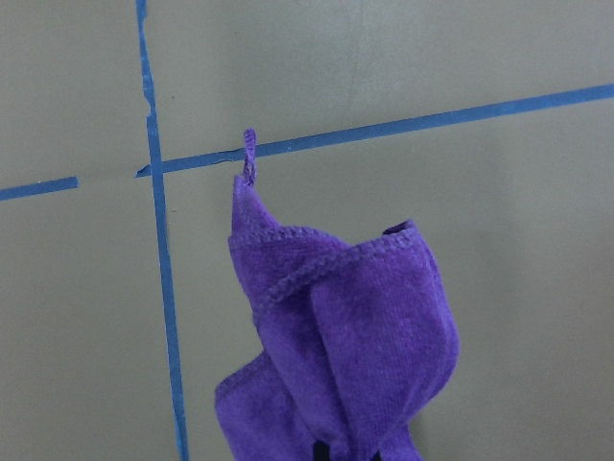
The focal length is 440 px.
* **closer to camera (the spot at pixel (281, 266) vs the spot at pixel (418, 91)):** spot at pixel (281, 266)
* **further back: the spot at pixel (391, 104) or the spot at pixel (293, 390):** spot at pixel (391, 104)
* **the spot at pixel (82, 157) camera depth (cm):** 38.1
